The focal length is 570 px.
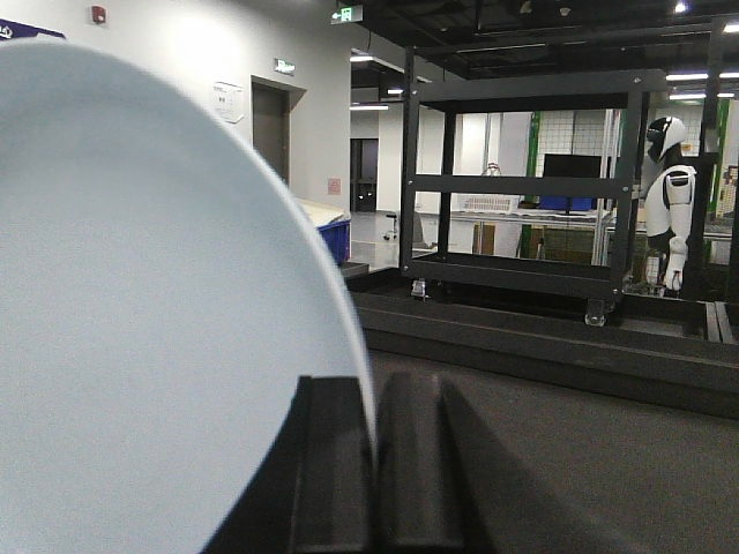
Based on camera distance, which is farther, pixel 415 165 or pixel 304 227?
pixel 415 165

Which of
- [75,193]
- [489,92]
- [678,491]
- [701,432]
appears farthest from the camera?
[489,92]

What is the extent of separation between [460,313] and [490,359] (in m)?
0.253

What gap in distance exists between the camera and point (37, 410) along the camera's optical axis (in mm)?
157

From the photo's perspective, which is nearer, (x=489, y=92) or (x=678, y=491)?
(x=678, y=491)

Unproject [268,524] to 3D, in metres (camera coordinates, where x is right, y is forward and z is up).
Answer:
(-0.012, 0.070, -0.033)

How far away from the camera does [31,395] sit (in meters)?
0.157

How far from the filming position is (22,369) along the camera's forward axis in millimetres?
158

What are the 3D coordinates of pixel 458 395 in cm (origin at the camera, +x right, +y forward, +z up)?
(1.7, 10.6, -2.6)

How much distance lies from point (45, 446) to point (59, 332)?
1.24 inches

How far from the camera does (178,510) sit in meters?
0.145

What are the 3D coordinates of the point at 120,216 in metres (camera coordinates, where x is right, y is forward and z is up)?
(-0.064, 0.149, 0.011)

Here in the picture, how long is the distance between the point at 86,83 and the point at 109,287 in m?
0.052

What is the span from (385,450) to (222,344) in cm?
6.6

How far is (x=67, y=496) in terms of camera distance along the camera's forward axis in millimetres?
153

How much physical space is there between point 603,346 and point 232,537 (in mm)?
935

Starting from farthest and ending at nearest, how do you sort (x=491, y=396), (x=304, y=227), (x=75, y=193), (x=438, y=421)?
(x=491, y=396) > (x=75, y=193) > (x=304, y=227) > (x=438, y=421)

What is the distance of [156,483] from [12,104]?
0.346 feet

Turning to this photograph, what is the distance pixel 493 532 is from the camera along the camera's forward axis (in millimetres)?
67

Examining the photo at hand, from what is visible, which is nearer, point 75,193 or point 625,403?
point 75,193

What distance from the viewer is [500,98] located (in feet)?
5.442

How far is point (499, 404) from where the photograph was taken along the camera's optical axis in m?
0.886

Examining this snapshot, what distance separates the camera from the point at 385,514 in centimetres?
7.7
